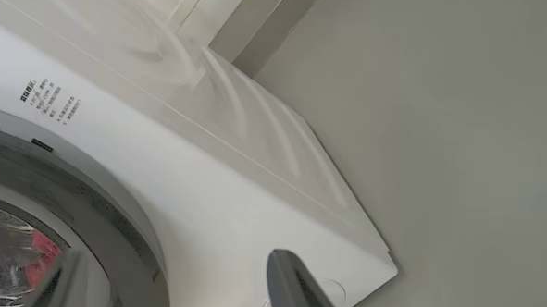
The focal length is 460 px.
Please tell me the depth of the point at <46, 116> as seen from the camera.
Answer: Around 38.3 cm.
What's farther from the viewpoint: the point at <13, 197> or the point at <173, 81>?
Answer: That would be the point at <173, 81>.
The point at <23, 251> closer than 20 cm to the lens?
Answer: no
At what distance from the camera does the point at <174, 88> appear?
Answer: Close to 53.2 cm.
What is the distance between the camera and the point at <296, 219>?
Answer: Its depth is about 51.7 cm.
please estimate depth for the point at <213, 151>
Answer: I'd estimate 46.4 cm.
